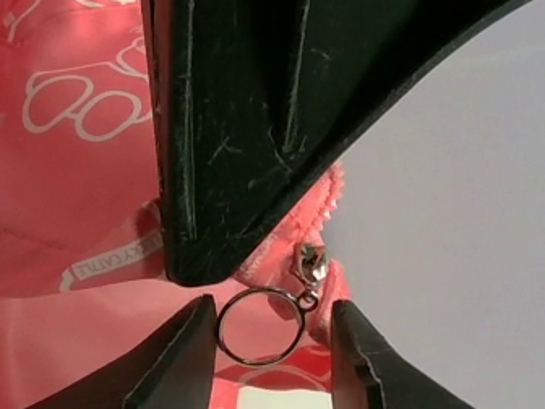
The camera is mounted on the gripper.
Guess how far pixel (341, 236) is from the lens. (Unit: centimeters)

~80.6 cm

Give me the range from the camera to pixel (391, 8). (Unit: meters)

~0.126 m

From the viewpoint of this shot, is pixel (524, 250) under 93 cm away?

yes

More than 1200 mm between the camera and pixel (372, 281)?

no

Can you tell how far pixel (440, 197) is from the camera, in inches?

~30.1 in

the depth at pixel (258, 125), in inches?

~5.0 in

